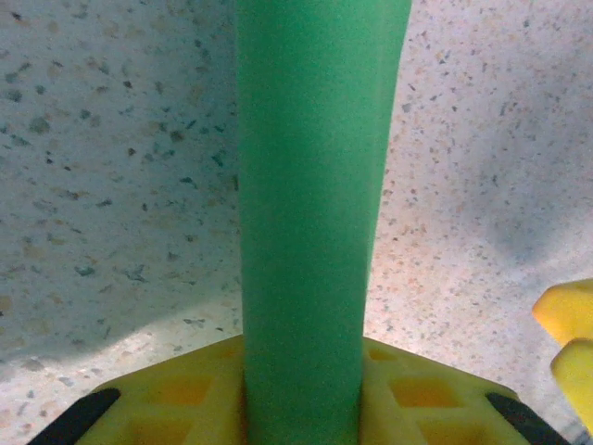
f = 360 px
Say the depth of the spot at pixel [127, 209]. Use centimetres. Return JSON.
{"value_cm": 9.1}
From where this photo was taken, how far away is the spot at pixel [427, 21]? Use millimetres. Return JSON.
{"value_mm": 126}
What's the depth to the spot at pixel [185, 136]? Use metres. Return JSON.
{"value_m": 0.094}
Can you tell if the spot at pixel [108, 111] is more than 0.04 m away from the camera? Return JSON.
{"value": true}
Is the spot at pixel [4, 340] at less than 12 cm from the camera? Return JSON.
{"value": true}
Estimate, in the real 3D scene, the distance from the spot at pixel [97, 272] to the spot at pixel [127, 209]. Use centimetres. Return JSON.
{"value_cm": 1.8}
